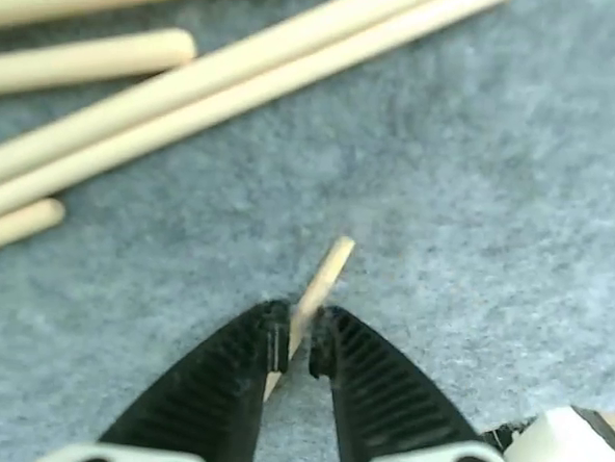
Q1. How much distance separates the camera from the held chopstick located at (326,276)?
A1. 11.4 cm

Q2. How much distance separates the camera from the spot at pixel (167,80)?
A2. 8.3 cm

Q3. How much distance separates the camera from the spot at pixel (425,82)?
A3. 8.9 cm

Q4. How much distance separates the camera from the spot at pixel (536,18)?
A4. 8.3 cm

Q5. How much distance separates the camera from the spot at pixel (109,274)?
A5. 11.0 cm

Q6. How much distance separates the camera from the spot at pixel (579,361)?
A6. 13.9 cm

